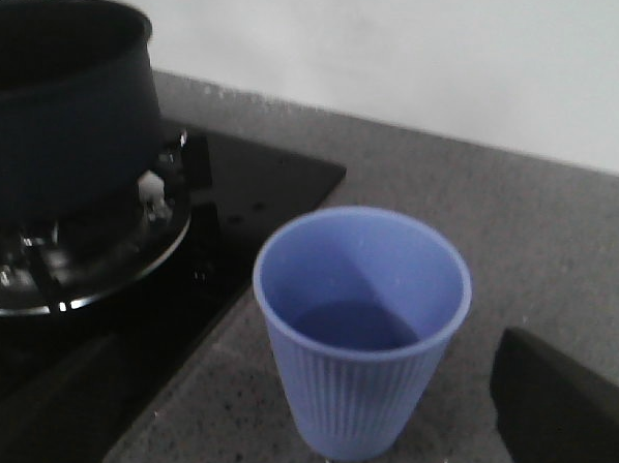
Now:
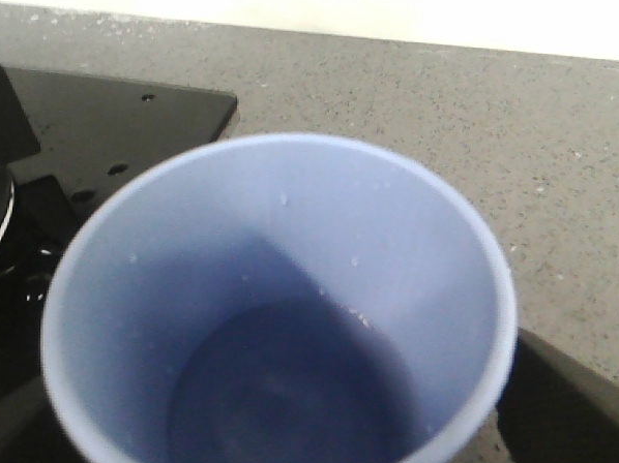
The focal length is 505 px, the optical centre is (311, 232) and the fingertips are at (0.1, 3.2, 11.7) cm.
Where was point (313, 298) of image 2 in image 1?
[370, 300]
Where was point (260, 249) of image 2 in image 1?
[345, 268]
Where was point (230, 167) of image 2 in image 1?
[337, 224]
